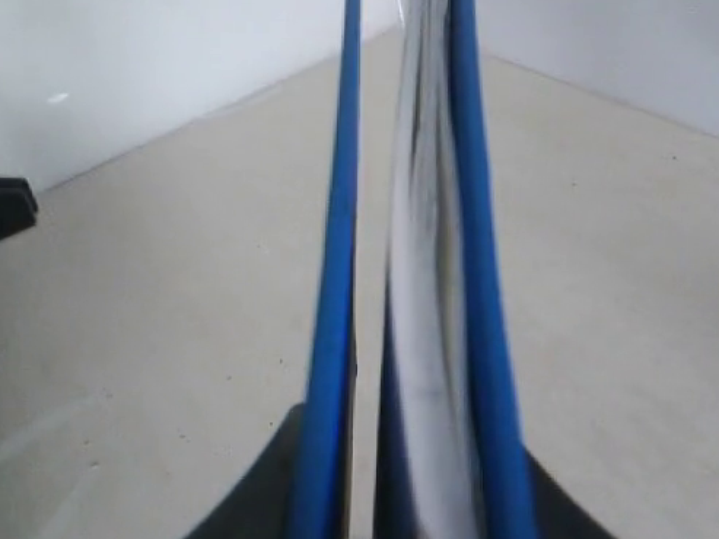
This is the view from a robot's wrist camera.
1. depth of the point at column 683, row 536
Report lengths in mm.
~408 millimeters.
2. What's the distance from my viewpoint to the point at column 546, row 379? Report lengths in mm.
~519 millimeters.
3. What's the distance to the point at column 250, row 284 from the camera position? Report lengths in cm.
~68.3 centimeters.
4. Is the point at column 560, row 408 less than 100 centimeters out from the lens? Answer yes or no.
Yes.
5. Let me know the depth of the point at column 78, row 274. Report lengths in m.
~0.760 meters.
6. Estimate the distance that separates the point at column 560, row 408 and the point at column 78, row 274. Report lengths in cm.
~51.2 centimeters.
